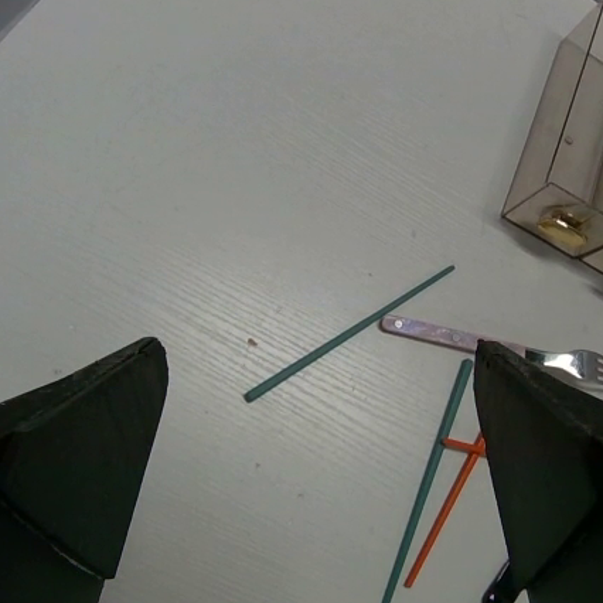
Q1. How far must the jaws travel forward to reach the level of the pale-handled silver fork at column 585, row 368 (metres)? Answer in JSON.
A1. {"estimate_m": 0.146}

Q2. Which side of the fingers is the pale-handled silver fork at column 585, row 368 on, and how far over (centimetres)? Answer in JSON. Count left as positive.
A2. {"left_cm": -19.8}

